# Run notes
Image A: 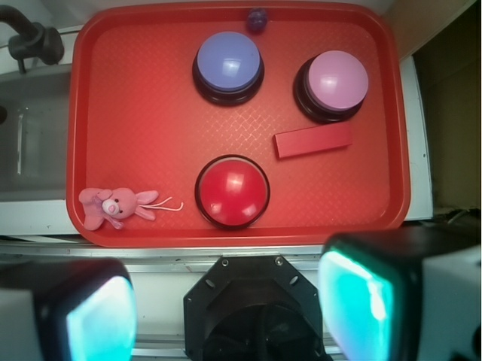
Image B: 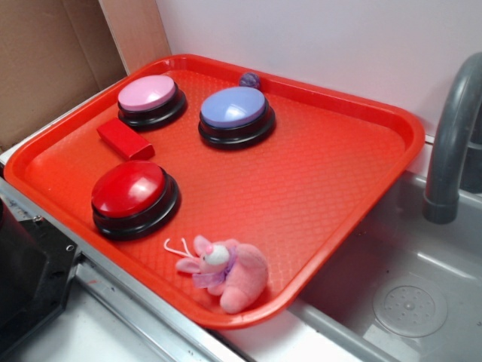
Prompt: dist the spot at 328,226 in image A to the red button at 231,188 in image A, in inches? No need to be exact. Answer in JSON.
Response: {"estimate_in": 5}

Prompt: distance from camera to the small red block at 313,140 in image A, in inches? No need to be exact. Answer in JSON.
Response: {"estimate_in": 11}

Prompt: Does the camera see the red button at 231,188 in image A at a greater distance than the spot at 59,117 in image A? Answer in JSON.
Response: {"estimate": false}

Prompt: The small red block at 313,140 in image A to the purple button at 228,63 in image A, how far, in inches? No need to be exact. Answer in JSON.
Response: {"estimate_in": 5}

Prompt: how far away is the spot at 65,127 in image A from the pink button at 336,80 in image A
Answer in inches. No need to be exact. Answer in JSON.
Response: {"estimate_in": 13}

